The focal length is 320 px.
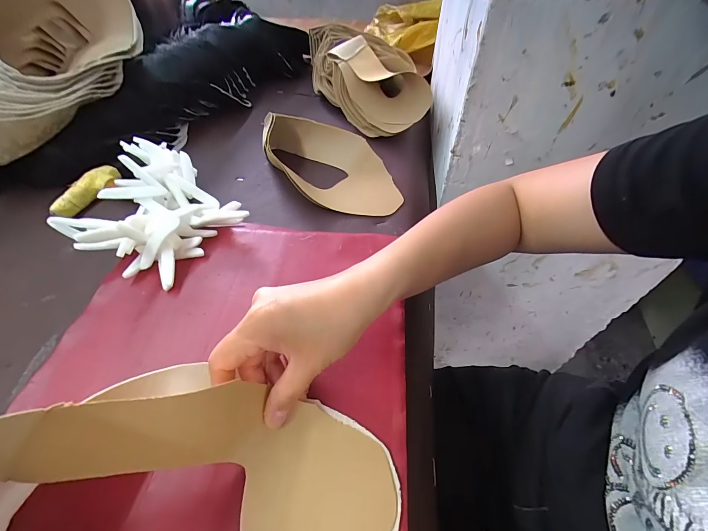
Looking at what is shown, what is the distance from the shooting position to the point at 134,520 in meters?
0.209

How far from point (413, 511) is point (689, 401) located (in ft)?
1.037

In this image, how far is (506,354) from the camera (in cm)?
83.7

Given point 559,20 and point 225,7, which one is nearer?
point 559,20

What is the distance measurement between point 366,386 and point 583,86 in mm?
418

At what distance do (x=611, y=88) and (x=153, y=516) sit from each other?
0.593m

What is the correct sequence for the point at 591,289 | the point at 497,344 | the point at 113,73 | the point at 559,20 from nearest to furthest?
the point at 559,20, the point at 113,73, the point at 591,289, the point at 497,344

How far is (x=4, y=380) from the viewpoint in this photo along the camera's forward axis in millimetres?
283

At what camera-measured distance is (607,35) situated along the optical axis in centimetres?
34.2

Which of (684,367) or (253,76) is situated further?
(253,76)

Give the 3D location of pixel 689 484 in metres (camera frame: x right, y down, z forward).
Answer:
(0.191, 0.125, 0.185)

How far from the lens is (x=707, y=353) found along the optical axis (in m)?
0.194

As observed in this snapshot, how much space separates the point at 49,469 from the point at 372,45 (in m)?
0.708

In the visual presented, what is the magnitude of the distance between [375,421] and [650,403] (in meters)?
0.189

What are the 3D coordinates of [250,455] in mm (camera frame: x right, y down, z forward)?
(-71, 131, 223)

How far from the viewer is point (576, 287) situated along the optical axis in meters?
0.622

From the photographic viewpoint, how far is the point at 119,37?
1.585 ft

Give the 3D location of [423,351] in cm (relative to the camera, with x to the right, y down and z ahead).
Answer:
(10.0, 12.4, 46.6)

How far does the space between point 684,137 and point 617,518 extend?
0.276 m

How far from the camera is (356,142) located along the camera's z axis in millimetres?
508

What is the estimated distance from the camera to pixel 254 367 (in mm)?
234

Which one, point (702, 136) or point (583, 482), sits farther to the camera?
point (583, 482)

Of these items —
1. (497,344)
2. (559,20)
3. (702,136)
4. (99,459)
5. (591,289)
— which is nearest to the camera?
(99,459)
